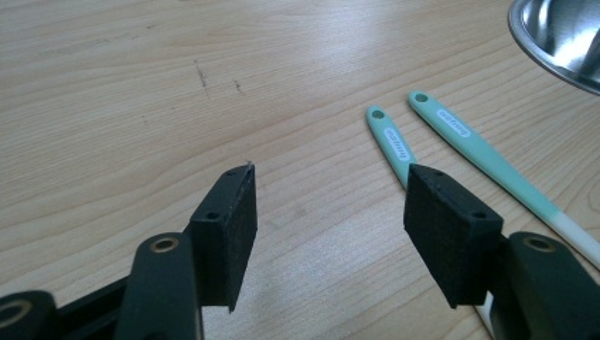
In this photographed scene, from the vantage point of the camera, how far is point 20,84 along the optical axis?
0.686 ft

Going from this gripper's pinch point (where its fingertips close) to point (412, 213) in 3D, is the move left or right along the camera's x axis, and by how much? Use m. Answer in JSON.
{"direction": "right", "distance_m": 0.026}

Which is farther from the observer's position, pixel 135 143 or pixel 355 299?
pixel 135 143

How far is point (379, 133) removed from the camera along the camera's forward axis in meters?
0.183

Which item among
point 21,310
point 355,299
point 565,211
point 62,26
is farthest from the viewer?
point 62,26

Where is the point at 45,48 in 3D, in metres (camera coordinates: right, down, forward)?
(-0.190, -0.091, 0.228)

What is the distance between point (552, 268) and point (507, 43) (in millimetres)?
245

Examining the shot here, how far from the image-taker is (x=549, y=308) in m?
0.050

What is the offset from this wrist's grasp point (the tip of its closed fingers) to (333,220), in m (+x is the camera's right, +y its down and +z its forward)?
(0.008, 0.019, 0.047)

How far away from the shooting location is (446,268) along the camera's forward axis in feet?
0.259

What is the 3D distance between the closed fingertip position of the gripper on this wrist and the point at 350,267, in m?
0.055

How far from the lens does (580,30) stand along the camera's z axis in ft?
0.776

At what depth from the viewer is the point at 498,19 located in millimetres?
256

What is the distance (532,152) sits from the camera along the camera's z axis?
0.185m

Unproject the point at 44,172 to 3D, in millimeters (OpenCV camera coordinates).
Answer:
(-146, 1, 174)

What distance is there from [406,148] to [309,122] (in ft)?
0.200

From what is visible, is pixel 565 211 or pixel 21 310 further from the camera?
pixel 565 211

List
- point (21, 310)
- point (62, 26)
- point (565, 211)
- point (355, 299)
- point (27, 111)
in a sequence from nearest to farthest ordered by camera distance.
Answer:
point (21, 310)
point (355, 299)
point (565, 211)
point (27, 111)
point (62, 26)

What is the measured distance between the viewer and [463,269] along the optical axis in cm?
7.3

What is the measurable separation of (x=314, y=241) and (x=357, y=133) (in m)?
0.074

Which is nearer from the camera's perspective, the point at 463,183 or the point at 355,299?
the point at 355,299

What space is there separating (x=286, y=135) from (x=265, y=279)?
86mm

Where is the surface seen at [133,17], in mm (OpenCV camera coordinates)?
(-136, -124, 249)

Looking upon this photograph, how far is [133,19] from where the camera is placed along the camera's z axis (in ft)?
0.814

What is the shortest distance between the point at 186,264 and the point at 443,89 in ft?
0.679

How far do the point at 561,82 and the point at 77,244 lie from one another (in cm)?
32.0

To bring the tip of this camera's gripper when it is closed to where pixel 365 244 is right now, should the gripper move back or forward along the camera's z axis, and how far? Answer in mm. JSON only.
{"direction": "forward", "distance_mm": 41}
